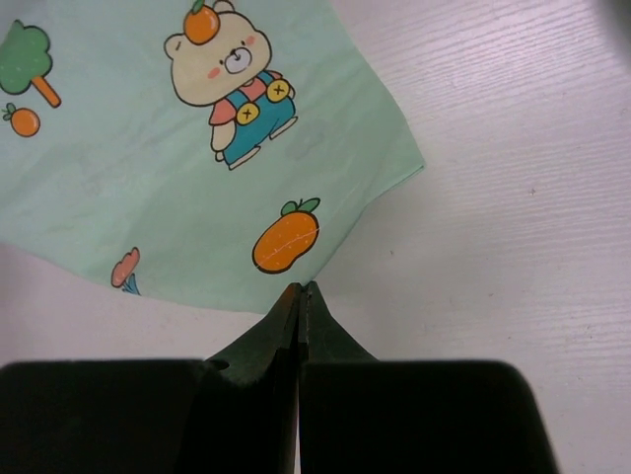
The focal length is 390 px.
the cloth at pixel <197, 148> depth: 27.0 centimeters
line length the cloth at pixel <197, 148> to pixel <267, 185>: 5.7 centimeters
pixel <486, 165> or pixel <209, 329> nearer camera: pixel <486, 165>
